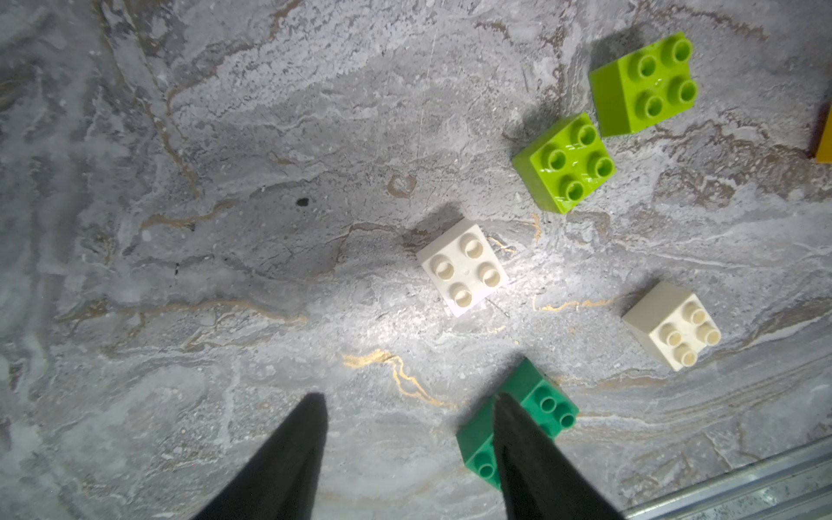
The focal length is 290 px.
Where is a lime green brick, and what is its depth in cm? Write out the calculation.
Pixel: (645, 89)
Edges: (631, 53), (660, 121)
Apparent size = sqrt((660 - 631)^2 + (121 - 53)^2) = 74 px
Actual size: about 3.1 cm
Depth = focal length * actual size / apparent size = 290 * 3.1 / 74 = 12.1 cm
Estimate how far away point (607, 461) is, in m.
0.20
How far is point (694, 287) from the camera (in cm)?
17.6
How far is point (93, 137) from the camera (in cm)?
13.0
